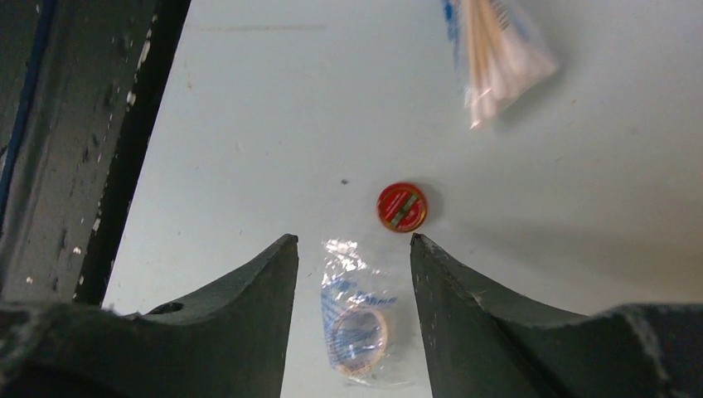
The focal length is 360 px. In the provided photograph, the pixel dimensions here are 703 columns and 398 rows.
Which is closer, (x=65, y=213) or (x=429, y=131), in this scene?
(x=429, y=131)

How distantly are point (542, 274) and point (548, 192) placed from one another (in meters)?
0.043

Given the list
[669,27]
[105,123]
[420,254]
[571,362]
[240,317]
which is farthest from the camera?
[105,123]

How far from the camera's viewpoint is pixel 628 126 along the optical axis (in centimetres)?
17.1

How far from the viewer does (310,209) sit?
19.3 centimetres

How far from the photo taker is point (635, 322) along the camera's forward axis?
0.035 meters

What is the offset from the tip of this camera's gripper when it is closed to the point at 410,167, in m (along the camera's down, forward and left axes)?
(-0.034, 0.036, -0.030)

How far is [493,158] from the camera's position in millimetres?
180

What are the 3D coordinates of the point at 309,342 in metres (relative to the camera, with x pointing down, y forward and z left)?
(0.081, 0.202, 0.025)

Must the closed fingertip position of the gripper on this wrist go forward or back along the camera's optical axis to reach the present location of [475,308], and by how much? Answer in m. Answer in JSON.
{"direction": "back", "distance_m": 0.075}

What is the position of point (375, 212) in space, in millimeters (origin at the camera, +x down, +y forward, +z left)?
(6, 190, -11)

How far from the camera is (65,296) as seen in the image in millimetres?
214

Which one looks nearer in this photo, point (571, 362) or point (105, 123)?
point (571, 362)

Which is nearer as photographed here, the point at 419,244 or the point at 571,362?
the point at 571,362

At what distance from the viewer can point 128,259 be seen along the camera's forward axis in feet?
0.685

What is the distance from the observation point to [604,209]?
17.7 centimetres

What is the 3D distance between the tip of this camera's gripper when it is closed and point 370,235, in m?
0.043

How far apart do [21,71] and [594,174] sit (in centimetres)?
31.3

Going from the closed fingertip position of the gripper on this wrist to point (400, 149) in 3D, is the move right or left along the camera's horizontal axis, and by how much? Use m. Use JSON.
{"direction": "right", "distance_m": 0.024}

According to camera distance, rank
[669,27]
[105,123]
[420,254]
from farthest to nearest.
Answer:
[105,123] → [669,27] → [420,254]

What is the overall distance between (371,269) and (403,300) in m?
0.024

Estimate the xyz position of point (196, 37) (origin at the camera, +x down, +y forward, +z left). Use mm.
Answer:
(-87, 190, 85)

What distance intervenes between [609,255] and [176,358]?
0.201 meters

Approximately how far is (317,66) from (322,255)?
10.0 cm

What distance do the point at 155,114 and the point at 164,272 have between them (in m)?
0.091

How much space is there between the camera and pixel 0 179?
0.677 feet

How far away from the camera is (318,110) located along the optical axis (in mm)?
187
